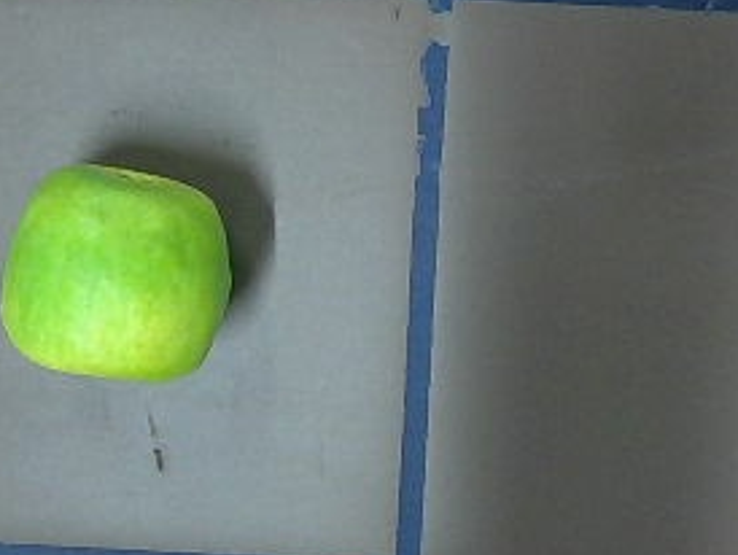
**Pushing it toward the image centre, which direction does the green apple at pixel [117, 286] go: right or left?
A) left
B) right**
B) right

**Someone directly in front of the camera, looking back at it, wants to face the green apple. Should they turn right or left?
A) right
B) left**
A) right

